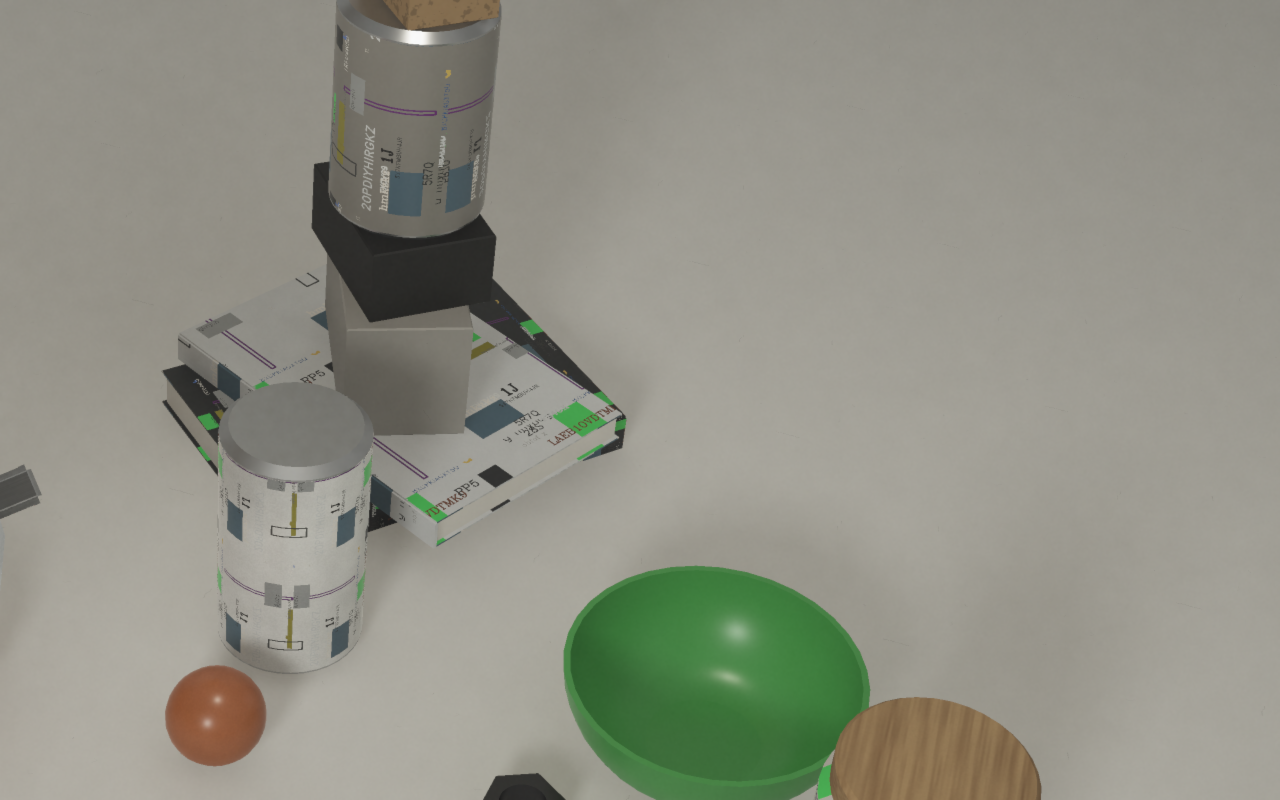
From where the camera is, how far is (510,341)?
119.3 cm

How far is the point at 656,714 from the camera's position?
3.412ft

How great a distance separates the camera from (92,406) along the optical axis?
1170mm

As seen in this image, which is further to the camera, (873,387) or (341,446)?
(873,387)

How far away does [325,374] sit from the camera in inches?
45.40

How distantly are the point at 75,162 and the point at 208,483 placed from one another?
0.30m

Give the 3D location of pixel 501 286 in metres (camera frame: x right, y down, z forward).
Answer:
(-0.078, -0.064, 1.295)

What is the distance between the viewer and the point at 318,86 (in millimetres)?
1441

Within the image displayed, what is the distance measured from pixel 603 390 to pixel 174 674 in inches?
11.96

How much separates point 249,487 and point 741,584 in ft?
0.76

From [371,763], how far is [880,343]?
431mm

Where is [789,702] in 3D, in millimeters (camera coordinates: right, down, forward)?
(68, 137, 1046)

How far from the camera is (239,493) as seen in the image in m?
0.98

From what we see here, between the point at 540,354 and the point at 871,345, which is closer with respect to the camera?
the point at 540,354

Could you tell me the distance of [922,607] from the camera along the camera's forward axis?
3.689ft

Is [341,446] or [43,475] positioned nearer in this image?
[341,446]

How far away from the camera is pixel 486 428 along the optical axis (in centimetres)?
113.5
